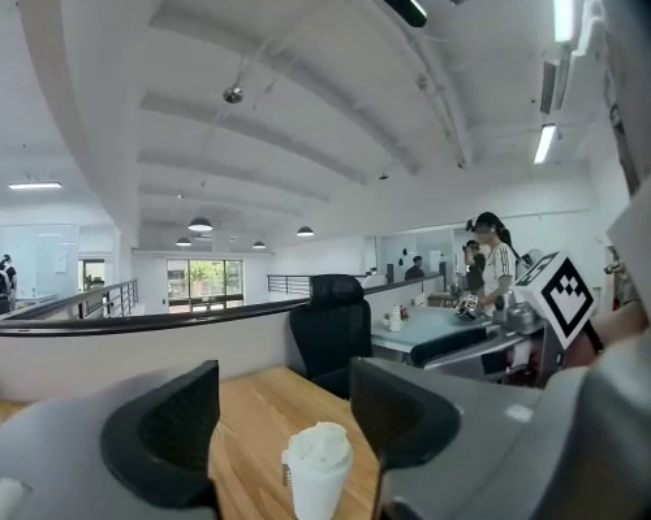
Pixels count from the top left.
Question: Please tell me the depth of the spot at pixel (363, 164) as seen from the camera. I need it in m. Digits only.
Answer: 4.86

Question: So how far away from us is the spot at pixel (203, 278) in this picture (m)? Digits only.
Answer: 5.43

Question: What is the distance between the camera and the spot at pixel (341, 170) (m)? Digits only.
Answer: 4.95

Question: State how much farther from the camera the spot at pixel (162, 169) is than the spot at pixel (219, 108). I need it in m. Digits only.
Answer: 0.86

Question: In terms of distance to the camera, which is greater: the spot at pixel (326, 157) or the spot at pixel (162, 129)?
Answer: spot at pixel (326, 157)

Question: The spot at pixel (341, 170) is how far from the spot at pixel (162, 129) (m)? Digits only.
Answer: 4.13

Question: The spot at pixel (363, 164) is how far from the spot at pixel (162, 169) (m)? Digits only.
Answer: 4.88

